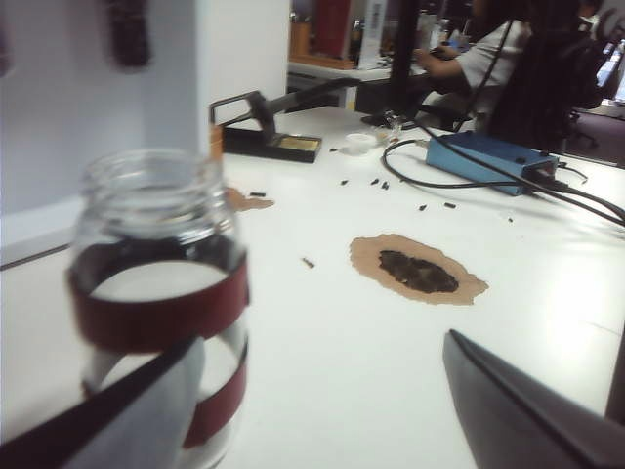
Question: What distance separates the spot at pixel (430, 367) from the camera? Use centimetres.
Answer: ~27.5 cm.

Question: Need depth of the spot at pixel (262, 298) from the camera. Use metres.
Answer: ~0.325 m.

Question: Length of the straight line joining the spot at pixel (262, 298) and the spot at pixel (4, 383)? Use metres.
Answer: ~0.161 m.

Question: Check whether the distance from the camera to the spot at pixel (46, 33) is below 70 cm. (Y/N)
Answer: Y.

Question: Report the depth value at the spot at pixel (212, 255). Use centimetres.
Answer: ~16.4 cm.

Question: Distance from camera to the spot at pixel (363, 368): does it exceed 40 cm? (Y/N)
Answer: N.

